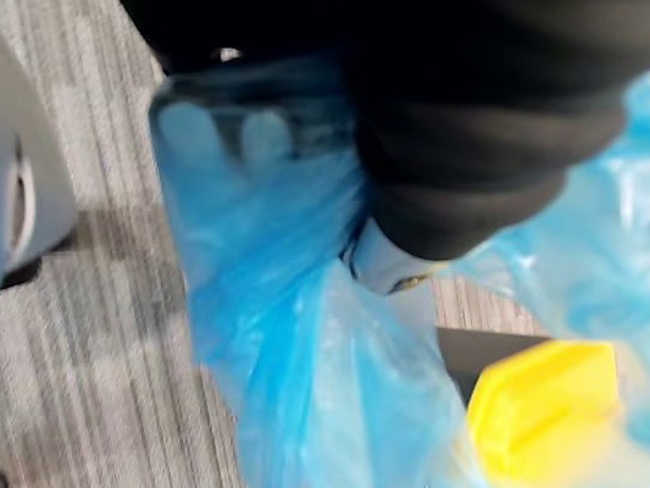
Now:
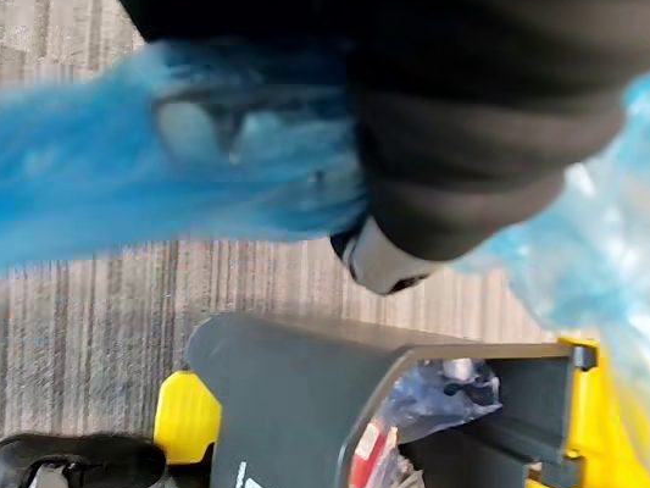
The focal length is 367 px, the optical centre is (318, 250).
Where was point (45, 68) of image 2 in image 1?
hidden
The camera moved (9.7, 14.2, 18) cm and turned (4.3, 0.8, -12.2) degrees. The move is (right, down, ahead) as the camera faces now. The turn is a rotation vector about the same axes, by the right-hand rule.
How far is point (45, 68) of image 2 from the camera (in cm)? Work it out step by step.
In image 1: hidden, so can't triangulate
Depth by eye ≈ 43.2 cm
